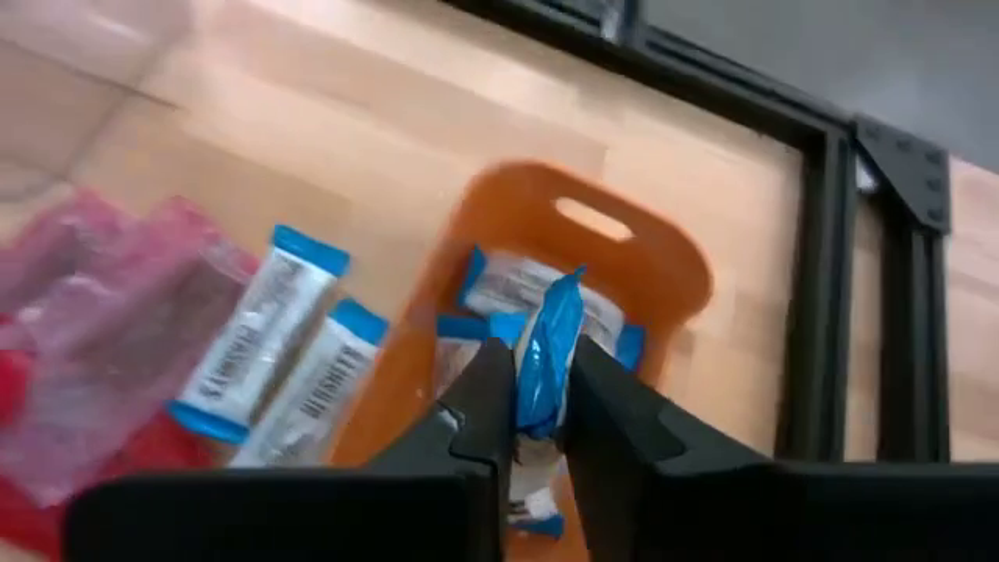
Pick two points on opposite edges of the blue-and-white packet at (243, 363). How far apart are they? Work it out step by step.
Physical size ~ 8.7 cm
Edge pixels: (202, 433), (316, 241)
Apparent size = sqrt((316 - 202)**2 + (433 - 241)**2) = 223 px
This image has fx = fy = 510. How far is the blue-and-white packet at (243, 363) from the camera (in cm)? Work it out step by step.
Distance = focal length * physical size / apparent size = 510 * 8.7 / 223 = 19.9 cm
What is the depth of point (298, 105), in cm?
25.8
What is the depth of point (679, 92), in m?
0.301
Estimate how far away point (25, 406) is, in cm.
18.1
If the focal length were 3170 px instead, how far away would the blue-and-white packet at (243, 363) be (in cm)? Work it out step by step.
Distance = focal length * physical size / apparent size = 3170 * 8.7 / 223 = 123.7 cm
